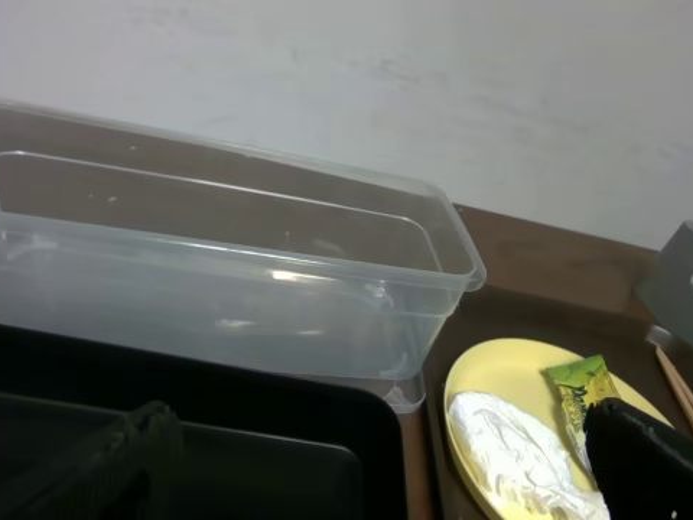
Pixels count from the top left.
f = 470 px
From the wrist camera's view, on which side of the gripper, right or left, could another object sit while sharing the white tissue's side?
Right

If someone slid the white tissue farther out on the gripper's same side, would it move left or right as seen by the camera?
Right

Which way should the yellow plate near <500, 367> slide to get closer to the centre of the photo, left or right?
Left

